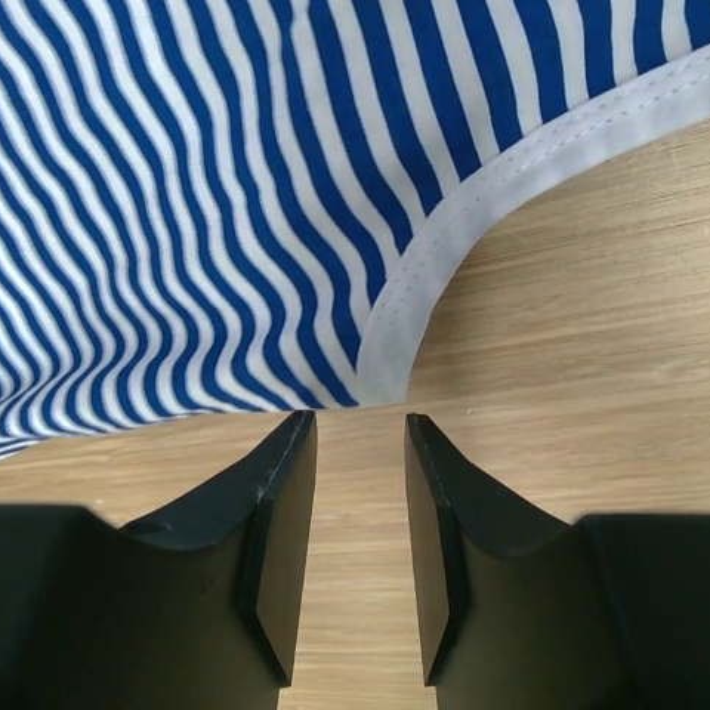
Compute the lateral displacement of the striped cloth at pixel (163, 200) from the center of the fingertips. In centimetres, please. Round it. left by 5cm
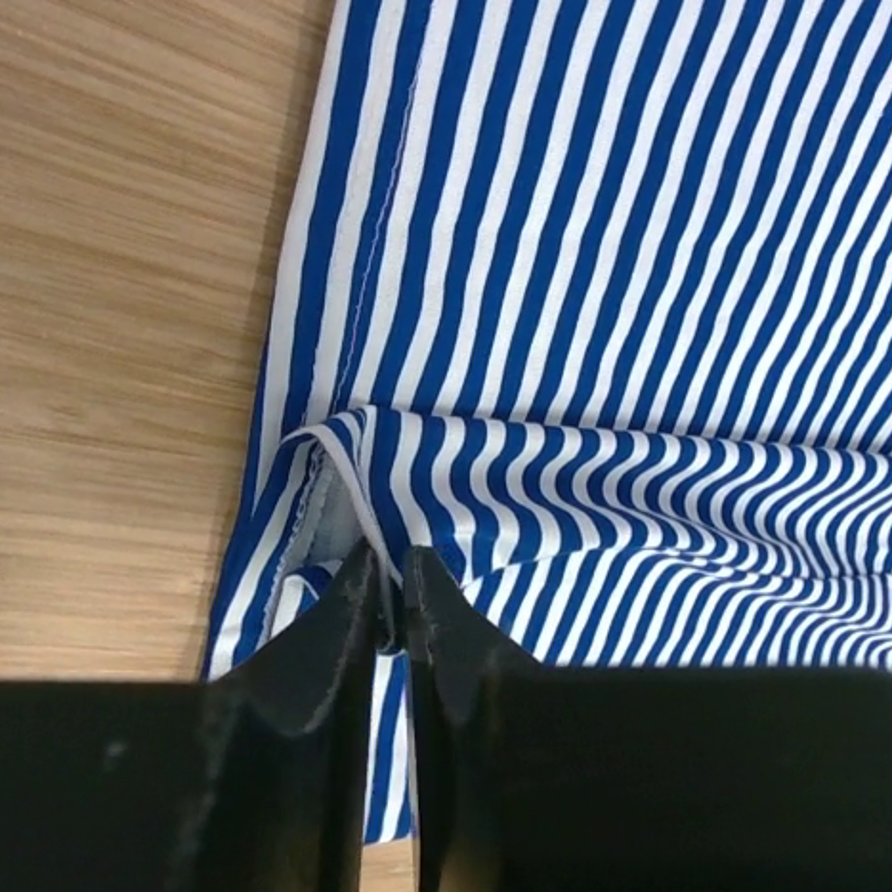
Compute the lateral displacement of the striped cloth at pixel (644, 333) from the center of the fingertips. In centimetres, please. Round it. right by 6cm
